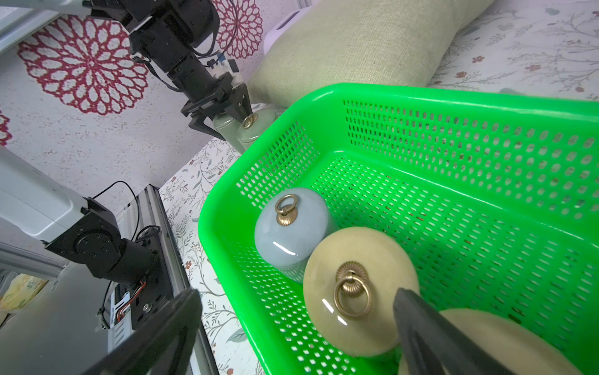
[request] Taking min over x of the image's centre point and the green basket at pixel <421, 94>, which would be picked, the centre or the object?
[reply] The centre.
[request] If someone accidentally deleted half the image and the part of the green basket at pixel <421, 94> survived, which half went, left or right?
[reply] Left.
